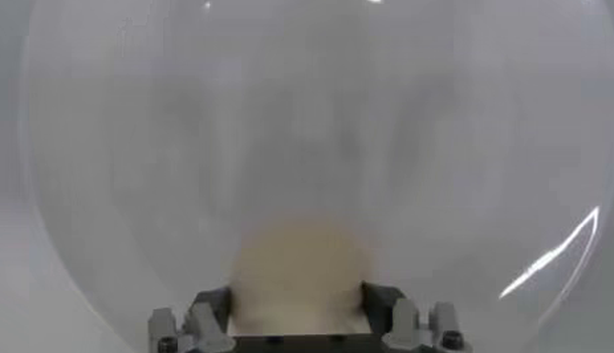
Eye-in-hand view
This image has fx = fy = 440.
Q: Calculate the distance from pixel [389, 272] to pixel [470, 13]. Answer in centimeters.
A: around 15.5 centimeters
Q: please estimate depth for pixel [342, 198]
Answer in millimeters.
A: around 250 millimeters
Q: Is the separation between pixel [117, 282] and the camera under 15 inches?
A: yes
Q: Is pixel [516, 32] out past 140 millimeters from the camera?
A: yes
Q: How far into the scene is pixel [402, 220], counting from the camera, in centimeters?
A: around 25.2 centimeters
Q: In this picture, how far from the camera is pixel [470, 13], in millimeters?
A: around 259 millimeters
